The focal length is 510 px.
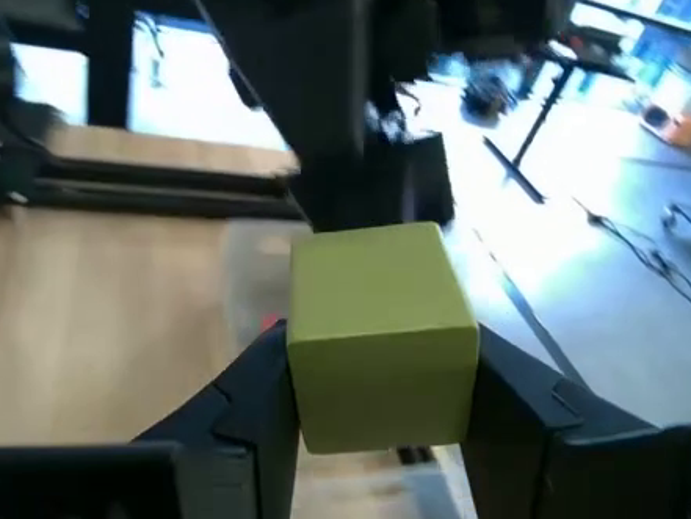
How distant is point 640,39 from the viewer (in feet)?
14.81

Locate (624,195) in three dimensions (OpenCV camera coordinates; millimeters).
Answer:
(1858, -430, 3454)

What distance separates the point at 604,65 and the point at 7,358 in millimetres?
2898

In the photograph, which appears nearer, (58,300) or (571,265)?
(58,300)

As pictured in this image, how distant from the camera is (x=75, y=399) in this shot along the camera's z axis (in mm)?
365

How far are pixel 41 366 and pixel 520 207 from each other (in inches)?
111.01

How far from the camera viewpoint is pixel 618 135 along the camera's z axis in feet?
14.84

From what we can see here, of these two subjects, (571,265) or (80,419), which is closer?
(80,419)

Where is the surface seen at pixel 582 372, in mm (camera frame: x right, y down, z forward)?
(883, 422, 1943)

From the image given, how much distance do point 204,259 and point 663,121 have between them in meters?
5.17

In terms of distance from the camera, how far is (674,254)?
2.97 m

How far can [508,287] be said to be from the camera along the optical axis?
2.24 meters

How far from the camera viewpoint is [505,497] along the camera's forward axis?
0.07 metres

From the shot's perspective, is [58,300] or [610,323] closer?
[58,300]

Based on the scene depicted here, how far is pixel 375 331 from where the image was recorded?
8.2 centimetres

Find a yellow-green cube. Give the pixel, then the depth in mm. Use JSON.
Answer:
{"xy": [379, 333], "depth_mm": 82}

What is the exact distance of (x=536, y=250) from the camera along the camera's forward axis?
258.1 centimetres

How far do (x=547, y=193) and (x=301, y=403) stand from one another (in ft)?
10.93
